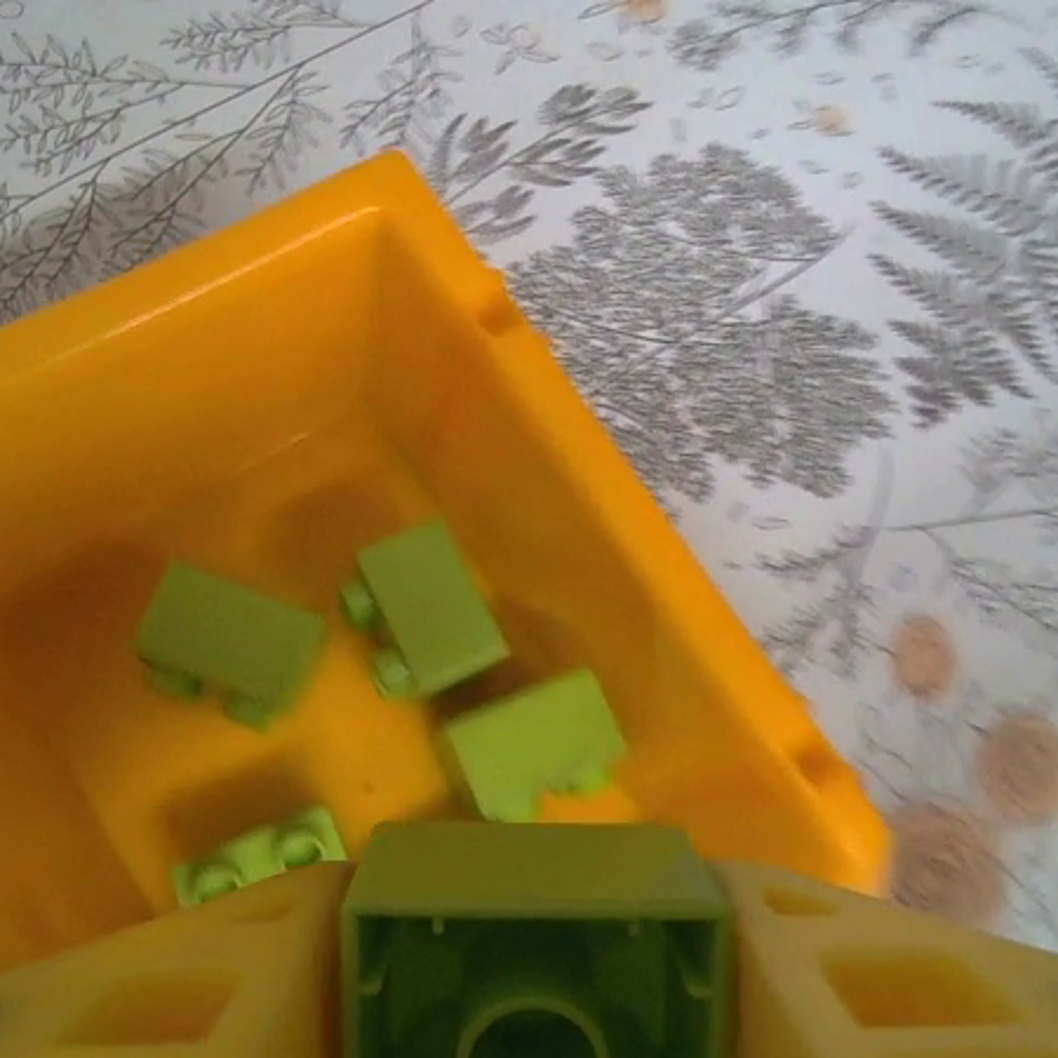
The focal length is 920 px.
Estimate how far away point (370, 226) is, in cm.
15.3
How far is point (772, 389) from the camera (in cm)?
24.8
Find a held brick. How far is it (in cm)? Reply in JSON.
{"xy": [530, 868], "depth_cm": 8.1}
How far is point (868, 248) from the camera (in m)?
0.265
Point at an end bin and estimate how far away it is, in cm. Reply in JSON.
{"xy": [36, 400], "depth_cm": 13.6}
